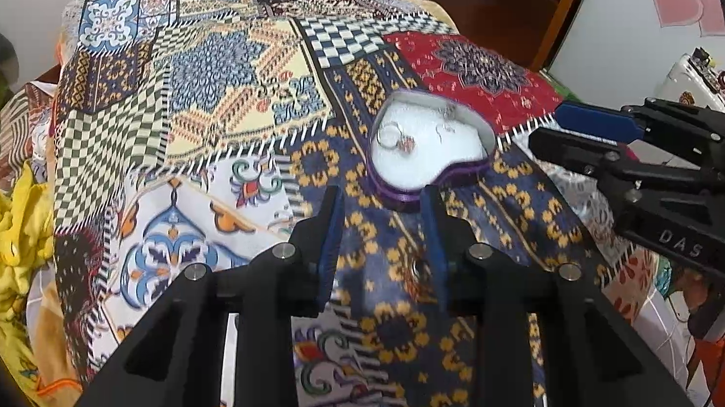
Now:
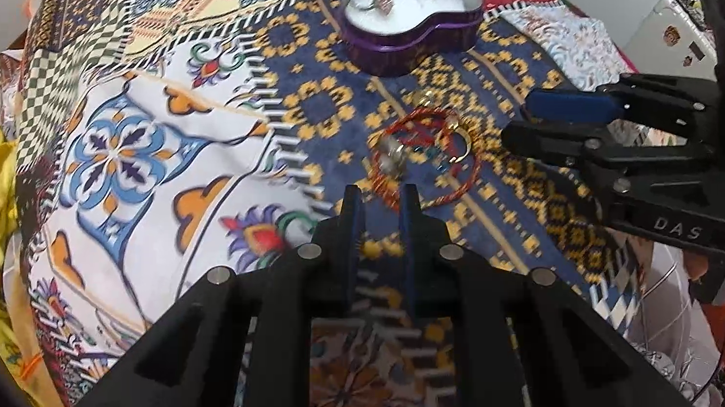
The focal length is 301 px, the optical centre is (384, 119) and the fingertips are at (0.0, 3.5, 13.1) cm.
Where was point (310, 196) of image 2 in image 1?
[340, 315]
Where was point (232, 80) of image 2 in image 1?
[272, 204]
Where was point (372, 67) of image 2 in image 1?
[394, 205]
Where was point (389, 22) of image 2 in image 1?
[410, 162]
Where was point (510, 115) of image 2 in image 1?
[509, 247]
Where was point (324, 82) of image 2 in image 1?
[353, 217]
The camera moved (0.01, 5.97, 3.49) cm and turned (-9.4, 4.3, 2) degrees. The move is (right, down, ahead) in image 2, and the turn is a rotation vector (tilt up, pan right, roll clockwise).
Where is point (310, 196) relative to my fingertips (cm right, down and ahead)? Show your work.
Same point in image 1: (340, 315)
Lens distortion: too large to triangulate
Depth ≈ 13.8 cm
Right of the camera ≈ -3.6 cm
Down from the camera ≈ 3.7 cm
Offset = (right, down, depth) − fingertips = (-3.6, 3.7, 13.8) − (0.0, 3.5, 13.1) = (-3.6, 0.2, 0.7) cm
Between the fingers? maybe
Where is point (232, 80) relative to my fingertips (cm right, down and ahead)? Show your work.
Same point in image 1: (272, 204)
Lens distortion: too large to triangulate
Depth ≈ 17.9 cm
Right of the camera ≈ -10.0 cm
Down from the camera ≈ -2.6 cm
Offset = (right, down, depth) − fingertips = (-10.0, -2.6, 17.9) − (0.0, 3.5, 13.1) = (-10.0, -6.1, 4.8) cm
Between the fingers? no
